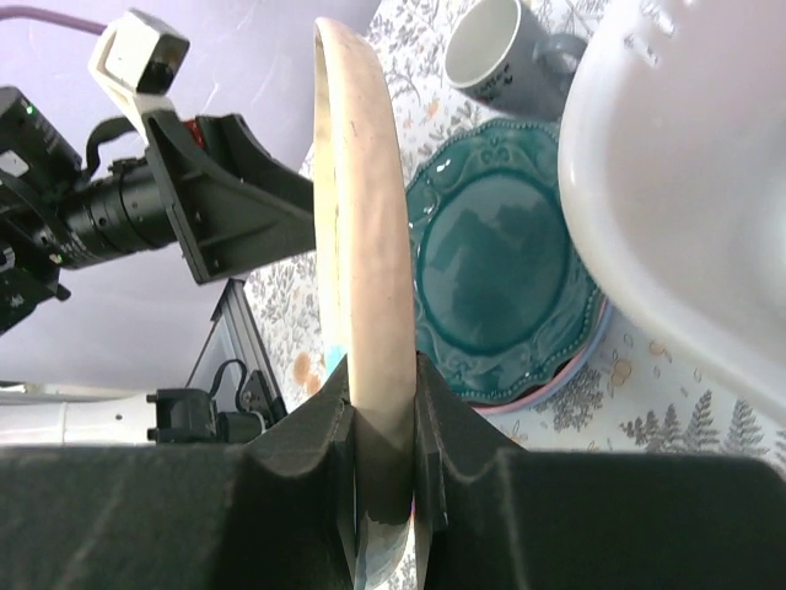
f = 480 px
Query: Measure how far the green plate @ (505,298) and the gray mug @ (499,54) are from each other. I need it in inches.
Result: Looks like 6.7 inches.
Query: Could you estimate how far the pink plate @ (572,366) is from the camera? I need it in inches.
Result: Its depth is about 11.5 inches.
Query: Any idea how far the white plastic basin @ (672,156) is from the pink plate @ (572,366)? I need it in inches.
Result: They're about 5.4 inches apart.
